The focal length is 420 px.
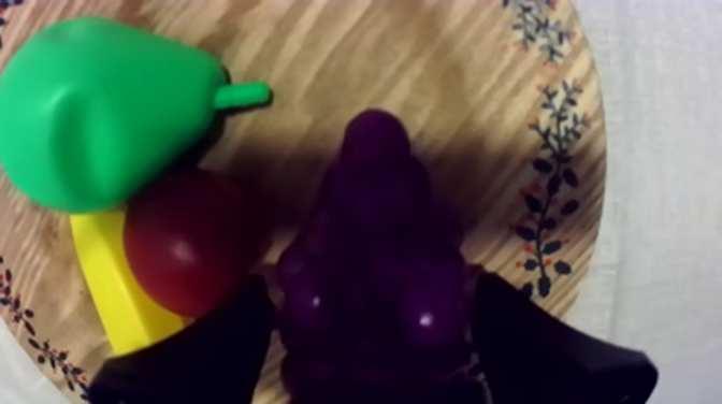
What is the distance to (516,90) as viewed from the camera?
0.451 feet

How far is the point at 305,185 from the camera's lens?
0.512 feet

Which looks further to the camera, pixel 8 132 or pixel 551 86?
pixel 551 86

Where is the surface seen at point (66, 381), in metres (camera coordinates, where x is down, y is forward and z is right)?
(0.104, 0.181, -0.173)

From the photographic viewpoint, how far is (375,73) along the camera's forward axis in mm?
145

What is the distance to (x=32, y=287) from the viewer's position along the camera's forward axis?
6.74 inches

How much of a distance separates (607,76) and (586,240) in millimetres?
67

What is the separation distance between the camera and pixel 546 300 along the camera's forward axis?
0.500 ft

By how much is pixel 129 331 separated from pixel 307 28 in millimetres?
132

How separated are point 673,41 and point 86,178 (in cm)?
23.3

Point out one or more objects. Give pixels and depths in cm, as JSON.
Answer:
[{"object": "wooden board", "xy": [429, 66], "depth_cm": 14.2}, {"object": "small red fruit", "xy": [188, 242], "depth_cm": 11.9}, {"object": "green pear", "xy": [98, 106], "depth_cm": 9.9}, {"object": "banana", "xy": [103, 280], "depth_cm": 13.4}]

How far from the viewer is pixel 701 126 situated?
143mm

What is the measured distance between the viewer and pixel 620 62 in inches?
5.51

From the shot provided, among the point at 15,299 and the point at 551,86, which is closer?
the point at 551,86

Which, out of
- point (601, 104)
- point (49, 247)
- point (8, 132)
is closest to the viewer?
point (8, 132)

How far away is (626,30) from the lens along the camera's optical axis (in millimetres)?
137

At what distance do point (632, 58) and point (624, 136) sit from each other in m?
0.034

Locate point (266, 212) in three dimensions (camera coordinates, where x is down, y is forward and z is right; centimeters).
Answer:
(0.3, 15.9, -3.7)
